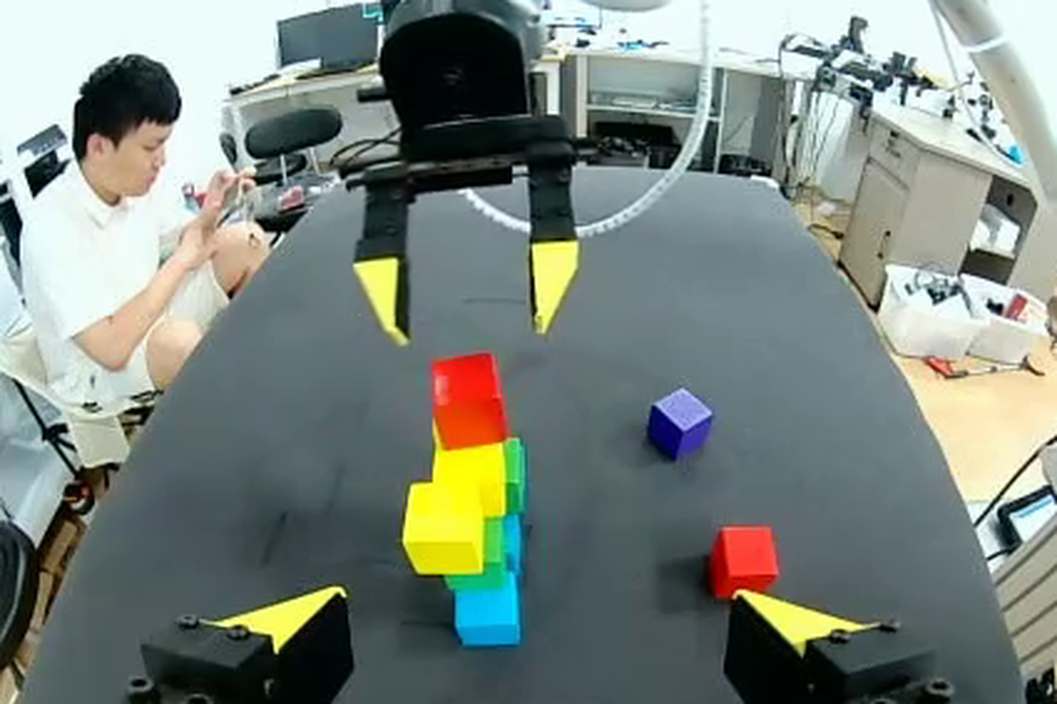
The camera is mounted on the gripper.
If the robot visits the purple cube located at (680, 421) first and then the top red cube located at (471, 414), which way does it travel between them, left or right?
left

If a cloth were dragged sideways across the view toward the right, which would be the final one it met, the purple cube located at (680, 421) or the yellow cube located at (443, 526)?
the purple cube

